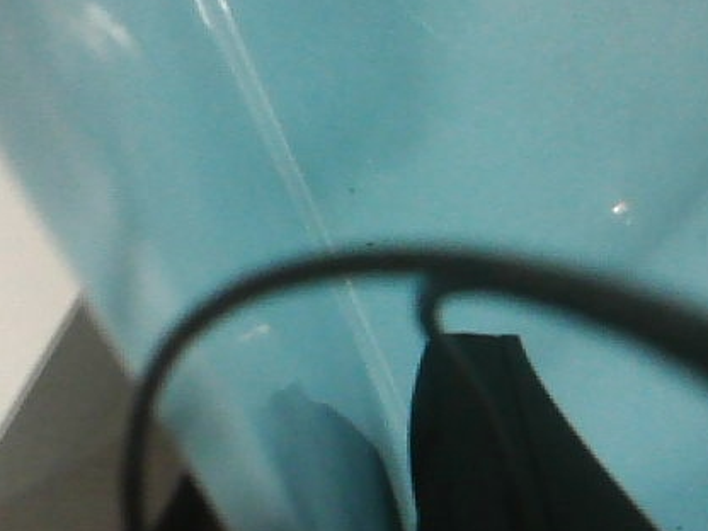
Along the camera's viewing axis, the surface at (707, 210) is 183 millimeters out.
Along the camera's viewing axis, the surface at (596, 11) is 165 millimeters out.
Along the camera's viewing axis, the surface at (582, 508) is 80 millimeters out.
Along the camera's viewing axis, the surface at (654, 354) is 204 millimeters out.
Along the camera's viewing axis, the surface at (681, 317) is 192 millimeters out.
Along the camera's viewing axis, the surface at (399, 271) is 188 millimeters out.
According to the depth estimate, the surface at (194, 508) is 71 millimeters from the camera.
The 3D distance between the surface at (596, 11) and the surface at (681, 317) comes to 73 millimeters.
